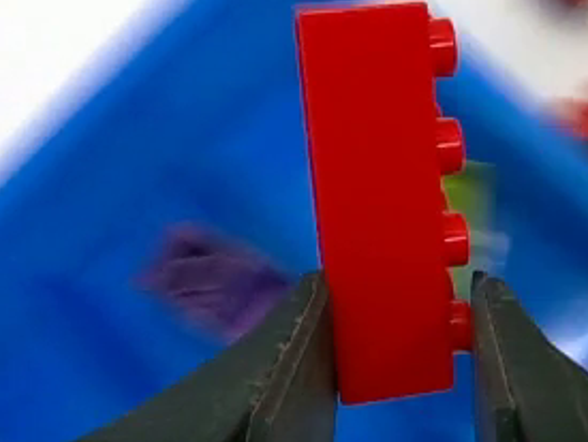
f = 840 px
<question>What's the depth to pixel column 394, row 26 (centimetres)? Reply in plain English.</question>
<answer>The range from the camera to pixel column 394, row 26 is 13.0 cm.</answer>
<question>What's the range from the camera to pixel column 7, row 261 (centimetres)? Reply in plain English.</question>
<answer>The camera is separated from pixel column 7, row 261 by 33.7 cm.</answer>
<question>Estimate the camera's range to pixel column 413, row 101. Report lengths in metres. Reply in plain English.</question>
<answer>The distance between the lens and pixel column 413, row 101 is 0.131 m.</answer>
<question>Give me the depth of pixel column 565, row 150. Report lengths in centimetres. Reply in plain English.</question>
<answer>From the lens, pixel column 565, row 150 is about 25.2 cm away.</answer>
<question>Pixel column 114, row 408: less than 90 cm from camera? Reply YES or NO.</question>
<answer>YES</answer>
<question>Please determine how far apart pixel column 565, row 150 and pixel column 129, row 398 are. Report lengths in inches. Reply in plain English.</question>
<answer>The distance separating pixel column 565, row 150 and pixel column 129, row 398 is roughly 8.6 in.</answer>
